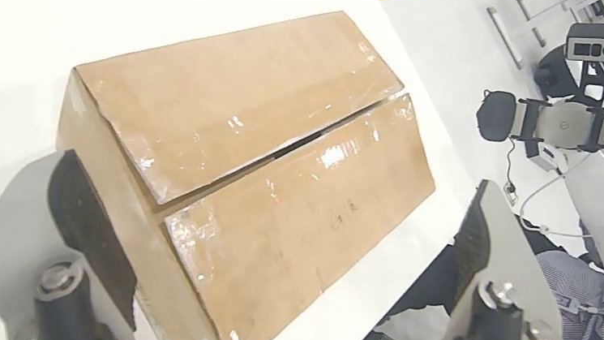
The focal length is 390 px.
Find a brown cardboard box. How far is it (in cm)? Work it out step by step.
Position in the image: (248, 165)
Edges: (192, 41), (321, 292)
Apparent span = √((321 - 192)² + (292 - 41)²) = 282 px
True span ≈ 23.2 cm
Depth = focal length · true span / apparent span = 390 · 23.2 / 282 = 32.1 cm
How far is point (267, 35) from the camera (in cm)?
36.7
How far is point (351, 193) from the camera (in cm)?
36.1
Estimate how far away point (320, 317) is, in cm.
50.5
